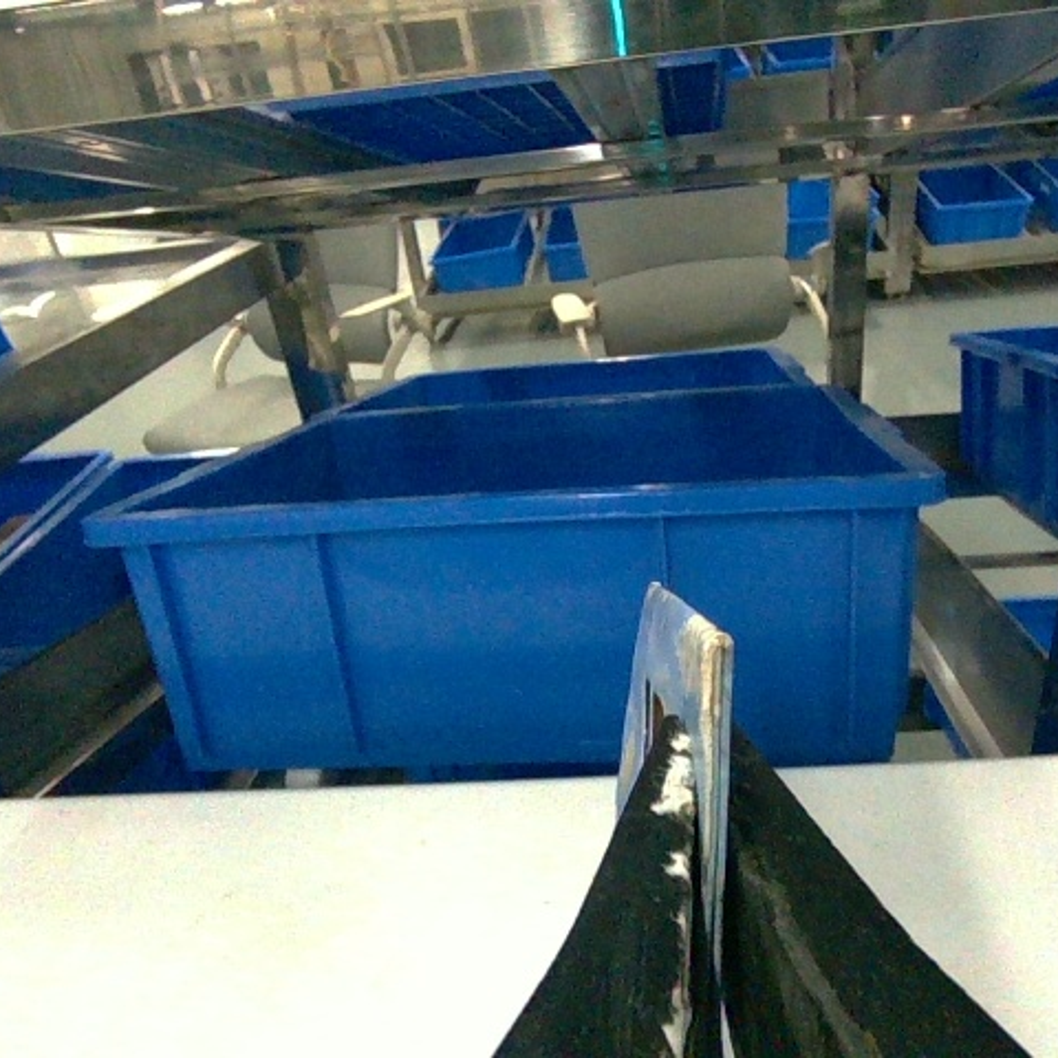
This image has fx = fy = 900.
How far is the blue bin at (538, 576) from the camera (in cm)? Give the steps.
True span ≈ 43.9 cm
Endpoints: (133, 580), (911, 574)
Span in the image = √((911 - 133)² + (580 - 574)²) = 778 px
Distance = focal length × true span / span in the image = 900 × 43.9 / 778 = 50.8 cm
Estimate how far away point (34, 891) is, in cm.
42.6
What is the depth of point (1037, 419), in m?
0.86
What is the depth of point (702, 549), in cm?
47.6
